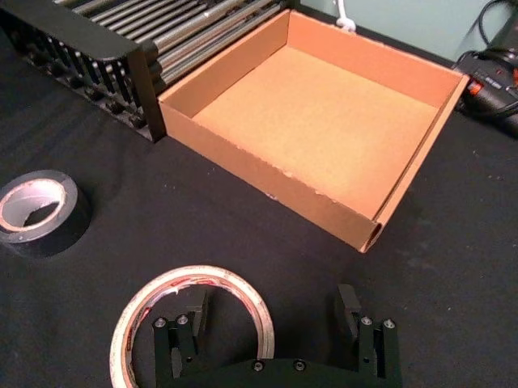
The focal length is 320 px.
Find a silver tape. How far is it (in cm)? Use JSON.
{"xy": [62, 223], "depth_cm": 20.9}
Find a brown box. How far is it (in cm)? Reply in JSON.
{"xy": [260, 174], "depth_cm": 23.8}
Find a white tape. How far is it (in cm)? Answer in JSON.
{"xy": [191, 277], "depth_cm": 21.0}
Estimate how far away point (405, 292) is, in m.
0.211
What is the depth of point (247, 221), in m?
0.239
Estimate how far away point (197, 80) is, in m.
0.279
